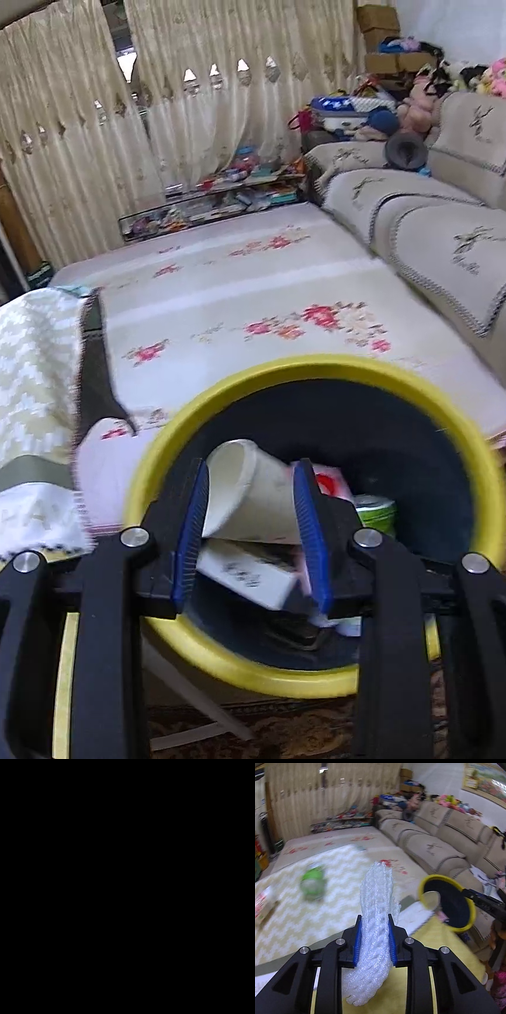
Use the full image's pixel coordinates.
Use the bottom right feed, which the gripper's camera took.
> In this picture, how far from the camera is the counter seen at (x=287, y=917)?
0.2 meters
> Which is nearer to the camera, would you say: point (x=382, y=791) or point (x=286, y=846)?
point (x=286, y=846)
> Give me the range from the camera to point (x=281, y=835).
1.7 meters
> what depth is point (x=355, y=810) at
2.1 meters
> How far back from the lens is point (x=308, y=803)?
1.6 meters
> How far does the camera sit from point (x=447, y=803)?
1.3 meters
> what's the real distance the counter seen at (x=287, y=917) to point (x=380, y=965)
0.2 meters
